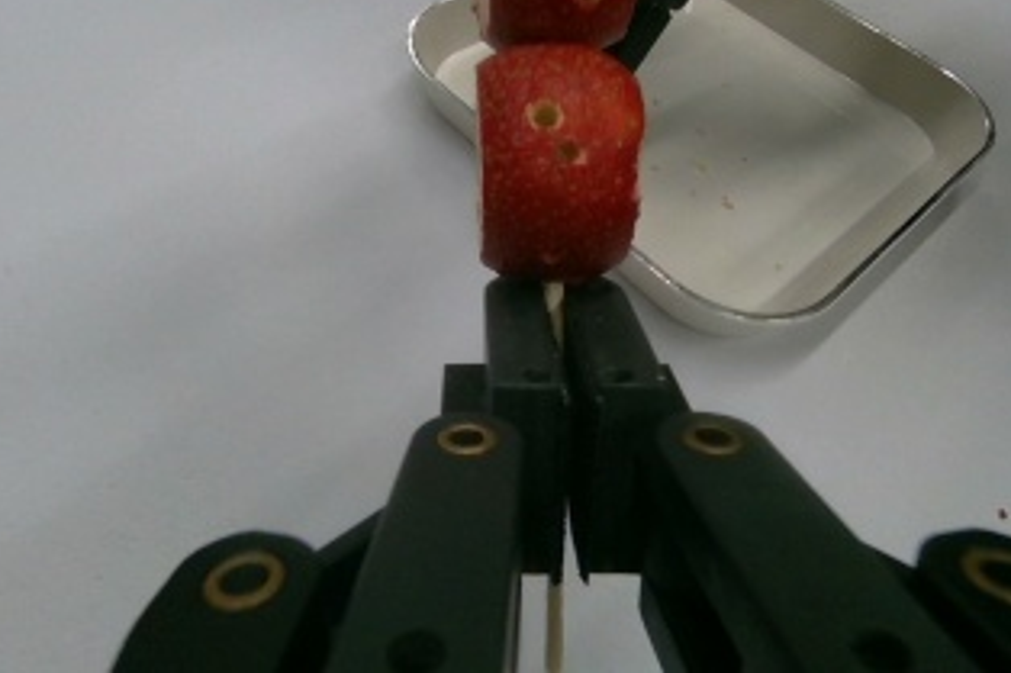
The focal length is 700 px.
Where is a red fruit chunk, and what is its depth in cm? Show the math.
Location: (558, 98)
Endpoints: (560, 46), (560, 278)
Size in pixels = 278 - 46 = 232 px
Real size ≈ 3.0 cm
Depth = focal length × real size / size in pixels = 700 × 3.0 / 232 = 9.1 cm
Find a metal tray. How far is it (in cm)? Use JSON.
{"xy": [819, 133], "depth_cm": 23.3}
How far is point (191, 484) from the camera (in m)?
0.15
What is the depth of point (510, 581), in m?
0.05
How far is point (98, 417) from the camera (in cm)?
15.4
